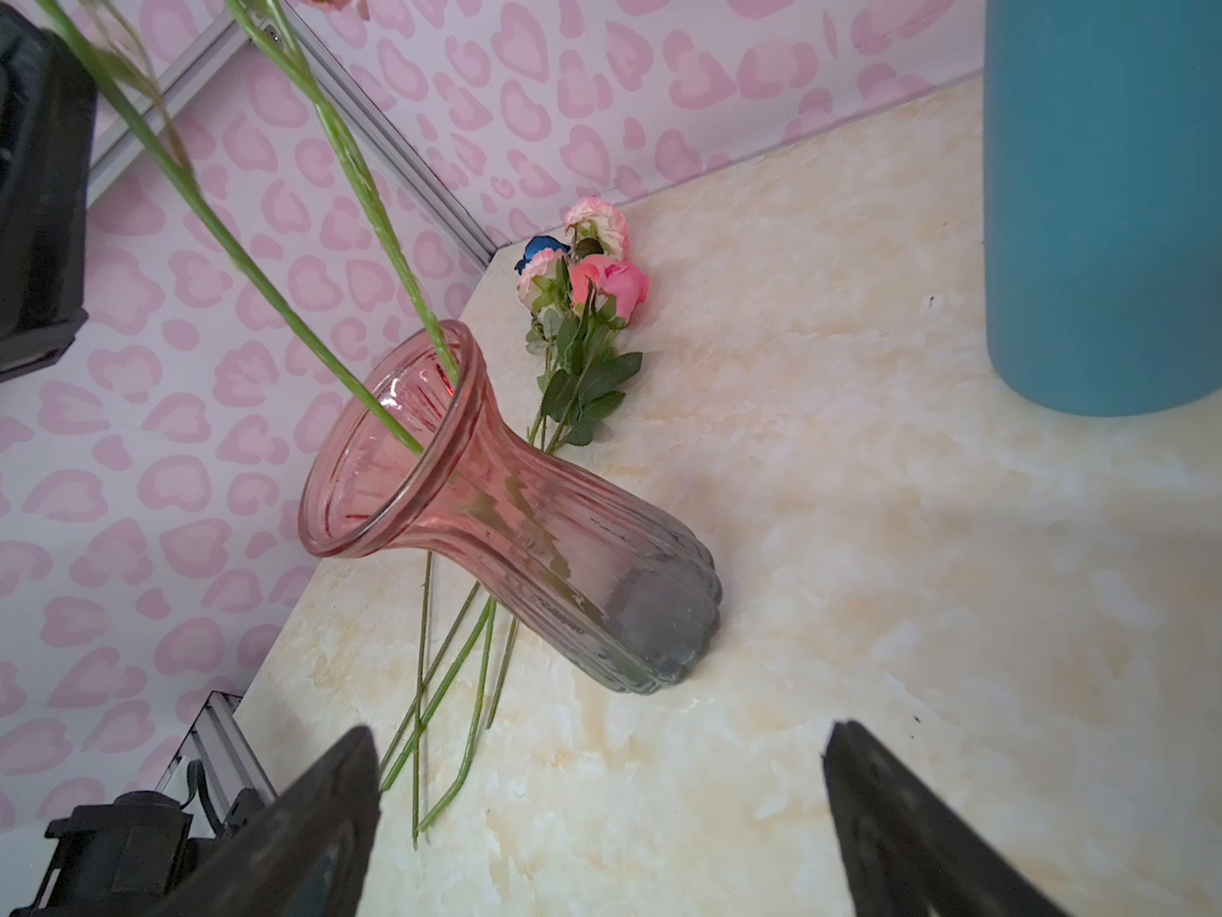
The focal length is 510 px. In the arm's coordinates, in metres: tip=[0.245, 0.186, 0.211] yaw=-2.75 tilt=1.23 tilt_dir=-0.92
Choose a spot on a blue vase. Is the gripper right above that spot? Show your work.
Blue vase: pixel (1141, 199)
Where the gripper would land: (868, 838)
Offset right in the picture ≈ 0.160 m
Offset up in the picture ≈ 0.146 m
Picture right, in the arm's axes = (cos(yaw), sin(yaw)) = (cos(-2.75), sin(-2.75)) = (-0.924, -0.382)
Picture up, in the arm's axes = (-sin(yaw), cos(yaw)) = (0.382, -0.924)
Move = offset right × picture right + offset up × picture up = 0.160 × (-0.924, -0.382) + 0.146 × (0.382, -0.924) = (-0.092, -0.196) m
New position = tip + move = (0.245, 0.186) + (-0.092, -0.196) = (0.153, -0.010) m
Length of the move = √((-0.092)² + (-0.196)²) = 0.217 m
Lined up (within 0.02 m)? 0.217 ≥ 0.02, so no
